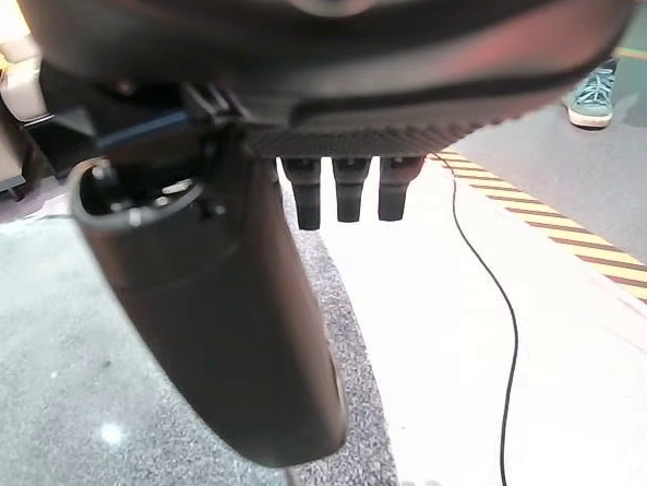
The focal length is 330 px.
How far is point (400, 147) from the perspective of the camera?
0.073 m

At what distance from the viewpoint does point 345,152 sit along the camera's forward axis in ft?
0.238

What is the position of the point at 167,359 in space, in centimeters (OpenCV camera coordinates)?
(-2.8, 2.1, 6.0)

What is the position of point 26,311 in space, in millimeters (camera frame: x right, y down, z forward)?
(-597, 138, 654)

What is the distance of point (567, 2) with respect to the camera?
0.151ft

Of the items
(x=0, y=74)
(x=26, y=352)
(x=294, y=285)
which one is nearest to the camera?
(x=294, y=285)

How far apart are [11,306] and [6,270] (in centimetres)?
16.9

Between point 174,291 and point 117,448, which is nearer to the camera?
point 174,291

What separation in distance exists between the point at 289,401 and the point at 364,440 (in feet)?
1.166

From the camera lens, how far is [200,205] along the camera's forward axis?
1.94 inches

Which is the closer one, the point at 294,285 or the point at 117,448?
the point at 294,285

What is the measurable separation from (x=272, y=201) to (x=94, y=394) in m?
0.591

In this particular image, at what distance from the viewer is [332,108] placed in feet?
0.174

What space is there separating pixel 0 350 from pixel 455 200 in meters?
0.922

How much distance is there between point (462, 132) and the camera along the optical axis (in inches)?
2.58

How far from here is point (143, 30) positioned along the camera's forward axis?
0.043 metres

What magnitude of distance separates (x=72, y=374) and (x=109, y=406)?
0.110m

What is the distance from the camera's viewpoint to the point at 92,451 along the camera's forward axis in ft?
1.397

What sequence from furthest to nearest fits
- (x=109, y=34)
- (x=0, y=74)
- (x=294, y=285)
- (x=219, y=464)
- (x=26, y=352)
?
(x=0, y=74) → (x=26, y=352) → (x=219, y=464) → (x=294, y=285) → (x=109, y=34)

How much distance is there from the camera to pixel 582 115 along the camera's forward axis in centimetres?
94.1

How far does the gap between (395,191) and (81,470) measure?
533 mm

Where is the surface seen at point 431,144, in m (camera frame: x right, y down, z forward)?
(0.023, -0.021, 0.071)

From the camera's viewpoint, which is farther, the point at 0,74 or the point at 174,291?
the point at 0,74
